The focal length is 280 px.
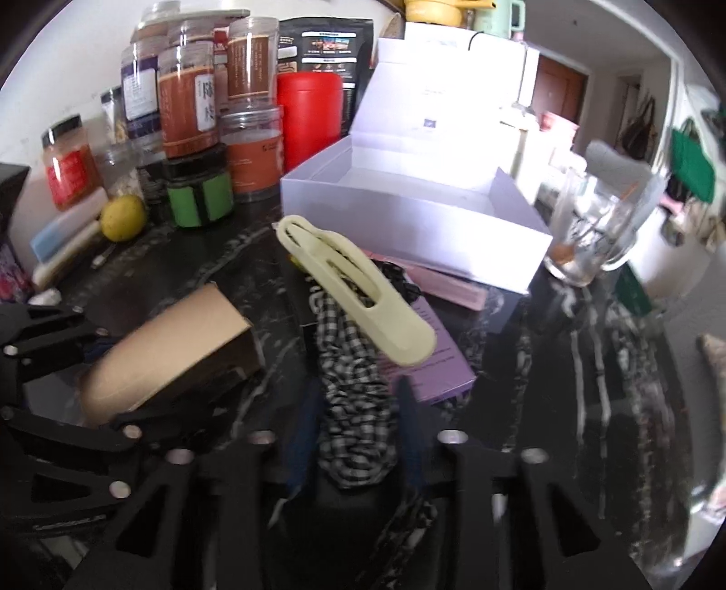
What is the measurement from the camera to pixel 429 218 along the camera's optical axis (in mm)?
194

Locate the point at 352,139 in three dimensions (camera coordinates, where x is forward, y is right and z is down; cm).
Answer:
(35.1, -0.7, -24.7)

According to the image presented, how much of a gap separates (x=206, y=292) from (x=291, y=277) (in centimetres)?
5.3

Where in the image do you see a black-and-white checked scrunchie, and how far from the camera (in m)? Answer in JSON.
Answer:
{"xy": [354, 390], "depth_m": 0.114}

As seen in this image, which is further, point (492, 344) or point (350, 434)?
point (492, 344)

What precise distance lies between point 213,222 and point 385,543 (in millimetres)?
300

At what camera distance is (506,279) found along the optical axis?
211mm

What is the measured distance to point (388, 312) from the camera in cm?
11.5

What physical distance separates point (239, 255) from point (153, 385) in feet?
0.49

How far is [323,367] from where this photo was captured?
122mm

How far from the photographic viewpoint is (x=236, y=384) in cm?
13.6

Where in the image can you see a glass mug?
(595, 226)

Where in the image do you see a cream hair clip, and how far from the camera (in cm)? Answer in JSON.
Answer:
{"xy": [358, 308], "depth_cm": 11.5}

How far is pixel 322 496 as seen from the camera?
10.4cm

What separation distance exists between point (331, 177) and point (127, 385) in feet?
1.00

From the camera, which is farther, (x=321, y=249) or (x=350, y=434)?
(x=321, y=249)

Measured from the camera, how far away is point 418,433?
0.08m

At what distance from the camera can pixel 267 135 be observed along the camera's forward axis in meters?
0.25

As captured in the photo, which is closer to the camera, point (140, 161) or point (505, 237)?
point (505, 237)

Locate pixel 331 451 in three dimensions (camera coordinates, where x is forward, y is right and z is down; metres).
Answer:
(0.099, -0.010, 0.055)
